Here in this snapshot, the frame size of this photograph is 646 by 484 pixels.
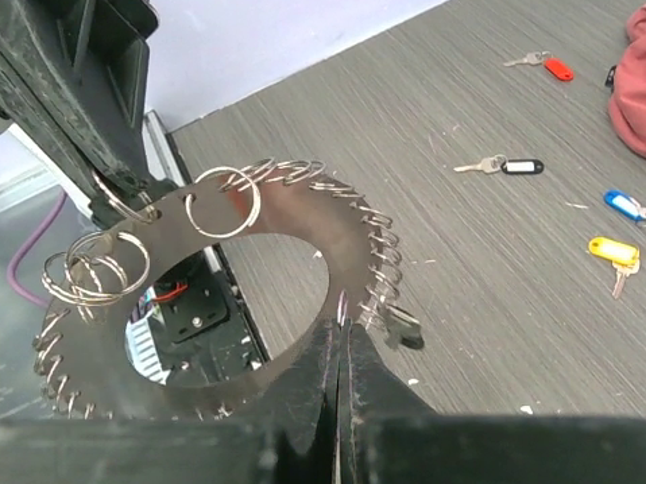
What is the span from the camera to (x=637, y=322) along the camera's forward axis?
483mm

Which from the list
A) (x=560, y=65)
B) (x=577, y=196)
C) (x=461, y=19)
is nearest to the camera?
(x=577, y=196)

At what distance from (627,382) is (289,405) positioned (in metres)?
0.473

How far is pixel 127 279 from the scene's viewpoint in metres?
0.157

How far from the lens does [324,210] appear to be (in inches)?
6.48

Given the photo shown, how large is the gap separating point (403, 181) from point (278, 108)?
23.9 centimetres

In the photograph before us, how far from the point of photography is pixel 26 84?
14.9 centimetres

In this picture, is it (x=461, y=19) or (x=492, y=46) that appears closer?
(x=492, y=46)

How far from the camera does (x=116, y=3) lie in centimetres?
19.3

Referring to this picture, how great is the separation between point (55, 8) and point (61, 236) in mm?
606

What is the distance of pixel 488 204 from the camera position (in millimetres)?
598

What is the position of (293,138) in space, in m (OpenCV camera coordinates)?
(-0.040, -0.141, 0.734)

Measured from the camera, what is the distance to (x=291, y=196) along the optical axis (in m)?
0.162

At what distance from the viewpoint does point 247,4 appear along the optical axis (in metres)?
0.776

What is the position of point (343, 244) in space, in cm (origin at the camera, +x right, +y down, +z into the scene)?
(0.7, 0.1, 16.7)

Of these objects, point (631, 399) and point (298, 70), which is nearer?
point (631, 399)

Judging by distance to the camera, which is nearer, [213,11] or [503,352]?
[503,352]

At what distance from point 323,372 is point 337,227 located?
71mm

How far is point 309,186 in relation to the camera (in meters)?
0.162

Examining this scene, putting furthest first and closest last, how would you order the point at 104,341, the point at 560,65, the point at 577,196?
1. the point at 560,65
2. the point at 577,196
3. the point at 104,341

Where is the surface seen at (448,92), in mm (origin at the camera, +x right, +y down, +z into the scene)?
(170, -201, 717)

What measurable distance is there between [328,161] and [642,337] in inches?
16.28

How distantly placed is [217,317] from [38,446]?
1.850 ft
